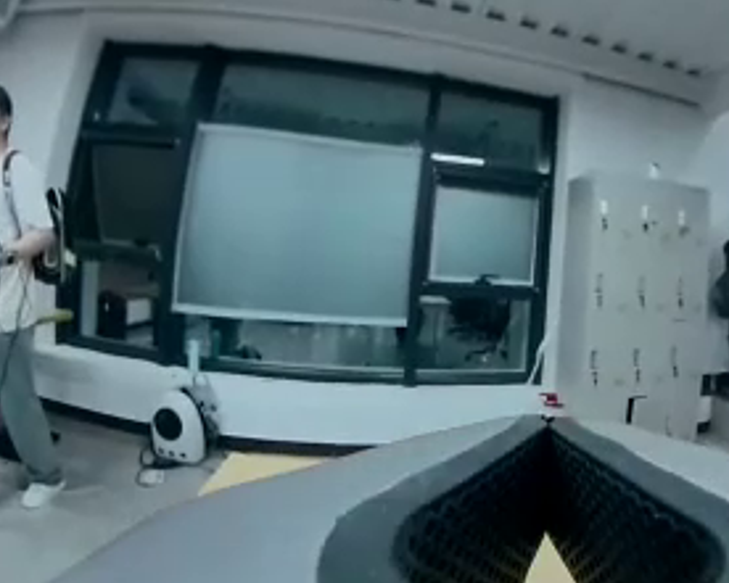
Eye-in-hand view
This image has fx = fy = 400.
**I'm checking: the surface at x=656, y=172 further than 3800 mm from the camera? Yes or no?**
No

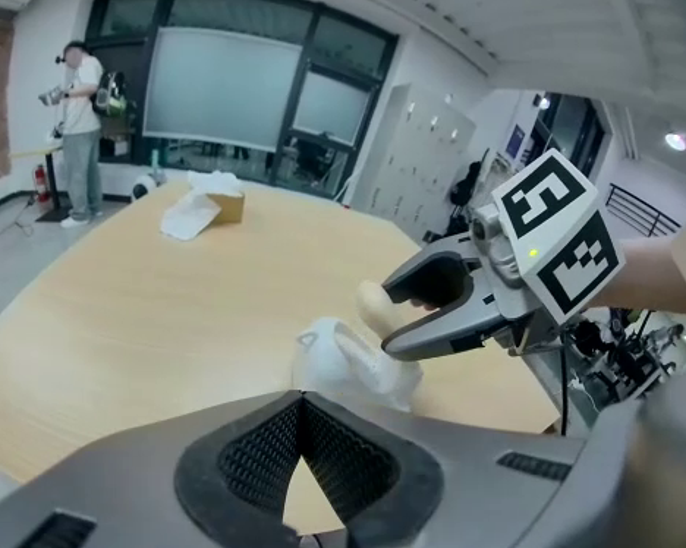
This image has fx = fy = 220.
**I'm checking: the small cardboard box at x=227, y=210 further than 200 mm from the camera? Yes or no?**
Yes

